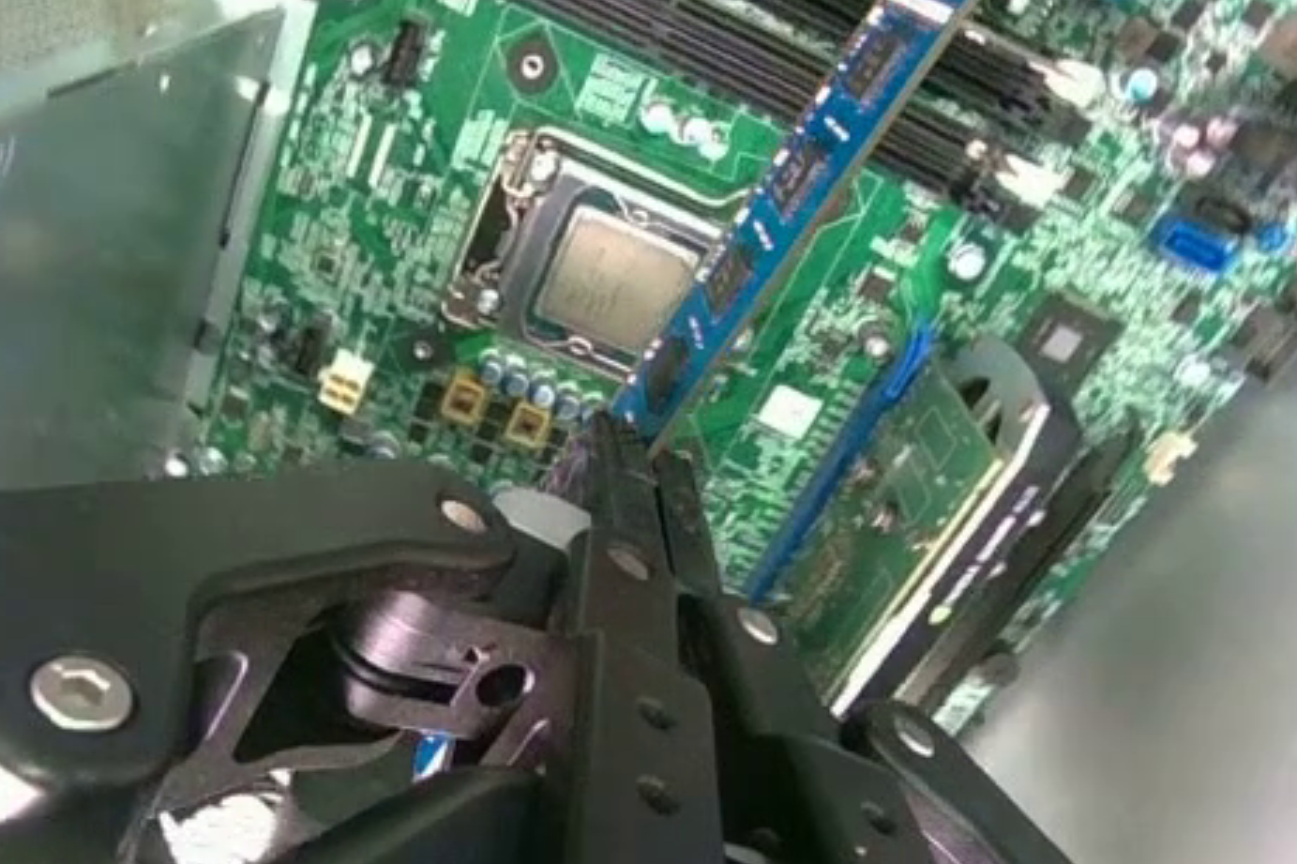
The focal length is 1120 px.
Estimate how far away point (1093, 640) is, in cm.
30.6
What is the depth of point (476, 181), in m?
0.269
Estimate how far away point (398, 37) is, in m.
0.250
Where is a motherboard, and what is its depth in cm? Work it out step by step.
Position in the image: (1104, 220)
Endpoints: (287, 116), (1274, 379)
Span in pixels = √((1274 - 287)² + (379 - 116)²) = 1021 px
True span ≈ 24.7 cm
Distance from the camera = focal length × true span / span in pixels = 1120 × 24.7 / 1021 = 27.1 cm
